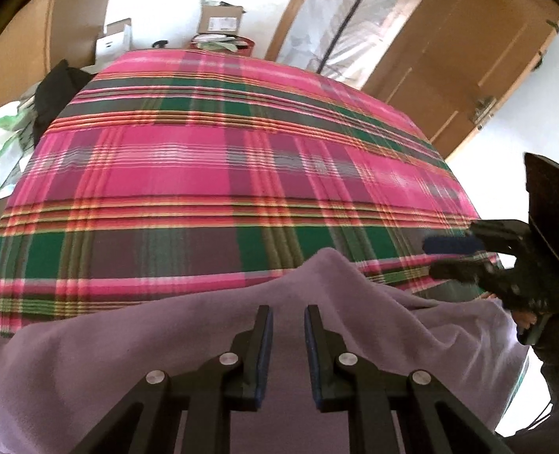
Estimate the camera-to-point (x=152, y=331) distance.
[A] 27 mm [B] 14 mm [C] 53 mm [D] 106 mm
[D] 106 mm
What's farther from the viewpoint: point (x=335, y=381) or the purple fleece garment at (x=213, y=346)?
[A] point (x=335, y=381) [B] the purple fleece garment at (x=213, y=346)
[B] the purple fleece garment at (x=213, y=346)
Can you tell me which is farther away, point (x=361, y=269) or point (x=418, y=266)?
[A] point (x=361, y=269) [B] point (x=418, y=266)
[B] point (x=418, y=266)
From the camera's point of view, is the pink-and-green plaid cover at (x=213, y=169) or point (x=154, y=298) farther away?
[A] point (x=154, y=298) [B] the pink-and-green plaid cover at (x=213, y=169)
[B] the pink-and-green plaid cover at (x=213, y=169)
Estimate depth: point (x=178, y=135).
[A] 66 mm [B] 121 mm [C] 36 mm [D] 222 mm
[D] 222 mm
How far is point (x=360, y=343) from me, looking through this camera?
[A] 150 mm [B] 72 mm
[A] 150 mm
